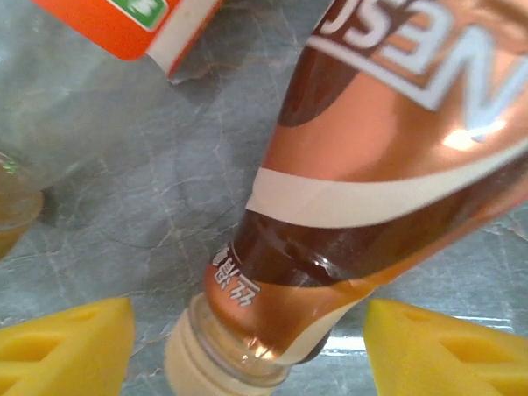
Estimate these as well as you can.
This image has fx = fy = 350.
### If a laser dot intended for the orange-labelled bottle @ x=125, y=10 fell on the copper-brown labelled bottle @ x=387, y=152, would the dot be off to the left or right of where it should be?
right

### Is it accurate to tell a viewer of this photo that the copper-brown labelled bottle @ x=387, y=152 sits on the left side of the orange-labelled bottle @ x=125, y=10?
no

